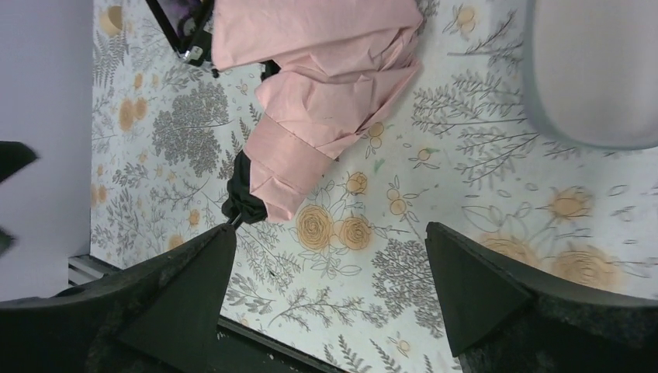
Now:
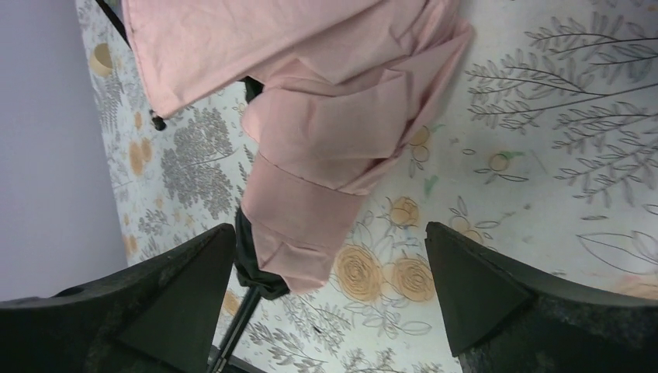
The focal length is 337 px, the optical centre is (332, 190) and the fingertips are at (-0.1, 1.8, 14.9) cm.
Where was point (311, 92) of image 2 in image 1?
[313, 78]
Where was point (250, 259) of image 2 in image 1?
[244, 186]
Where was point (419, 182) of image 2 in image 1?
[371, 162]
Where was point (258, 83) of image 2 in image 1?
[277, 66]
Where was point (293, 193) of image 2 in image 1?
[286, 143]
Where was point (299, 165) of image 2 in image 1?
[294, 124]
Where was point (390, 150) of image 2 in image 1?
[355, 128]
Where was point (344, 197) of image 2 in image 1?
[319, 154]
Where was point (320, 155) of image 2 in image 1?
[310, 120]
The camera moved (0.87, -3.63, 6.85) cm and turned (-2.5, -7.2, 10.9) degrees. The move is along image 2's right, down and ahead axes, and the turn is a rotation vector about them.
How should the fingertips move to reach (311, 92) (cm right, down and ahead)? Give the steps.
In image 1: (313, 78)
Lens distortion: small
With the camera's turn undone = (313, 78) rotated by (2.5, 7.2, -10.9) degrees = (333, 64)
Disparity in y = 64 - 92 = -28 px
Pixels from centre = 64 - 190 = -126 px
Depth = (focal length × move down - pixels from centre × move ahead) / disparity = (337 × (-3.63) - (-126) × 6.85) / (-28) = (-1223.31 - (-863.1)) / (-28) = -360.21 / (-28) = 12.9 cm
Right of the camera = (x - centre x) × depth / focal length = (311 - 332) × 12.9 / 337 = -0.8 cm
Down from the camera = (y - centre y) × depth / focal length = (92 - 190) × 12.9 / 337 = -3.8 cm
Offset = (right, down, depth) - fingertips = (-0.8, -3.8, 12.9) - (-0.1, 1.8, 14.9) = (-0.7, -5.6, -2.0) cm
Is that point where the fingertips would close? no
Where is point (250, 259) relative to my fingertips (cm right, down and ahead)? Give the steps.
In image 1: (244, 186)
Lens distortion: small
With the camera's turn undone = (244, 186) rotated by (2.5, 7.2, -10.9) degrees = (287, 184)
Disparity in y = 184 - 259 = -75 px
Pixels from centre = 184 - 190 = -6 px
Depth = (focal length × move down - pixels from centre × move ahead) / disparity = (337 × (-3.63) - (-6) × 6.85) / (-75) = (-1223.31 - (-41.1)) / (-75) = -1182.21 / (-75) = 15.8 cm
Right of the camera = (x - centre x) × depth / focal length = (250 - 332) × 15.8 / 337 = -3.8 cm
Down from the camera = (y - centre y) × depth / focal length = (259 - 190) × 15.8 / 337 = 3.2 cm
Offset = (right, down, depth) - fingertips = (-3.8, 3.2, 15.8) - (-0.1, 1.8, 14.9) = (-3.7, 1.4, 0.9) cm
Is that point where the fingertips would close? maybe
